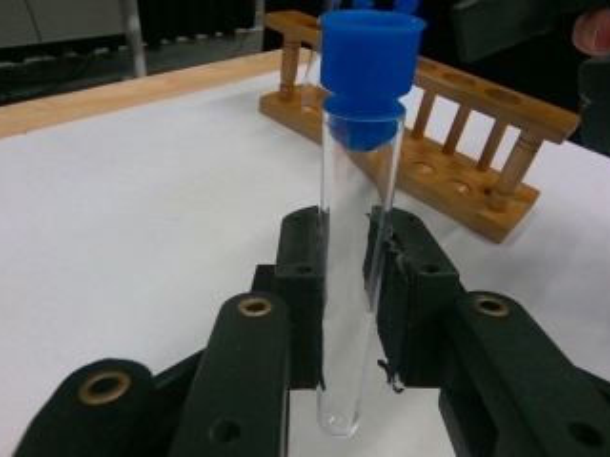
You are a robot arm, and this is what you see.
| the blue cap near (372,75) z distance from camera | 5.9cm |
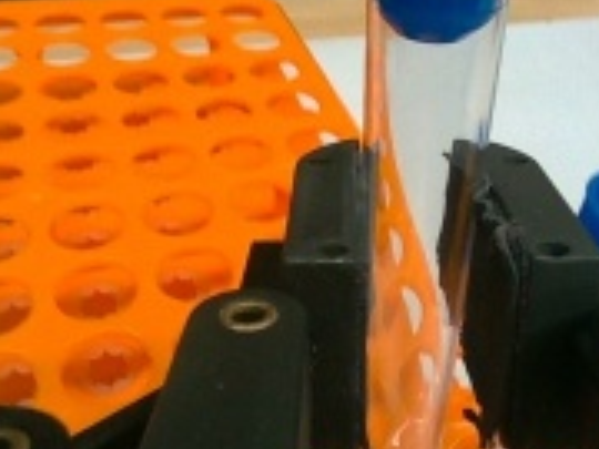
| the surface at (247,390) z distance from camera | 6.3cm |
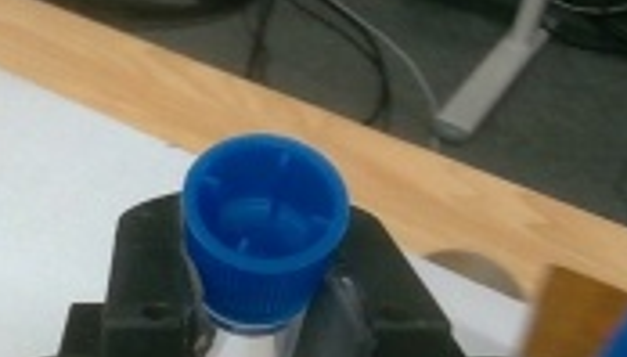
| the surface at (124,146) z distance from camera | 38.1cm |
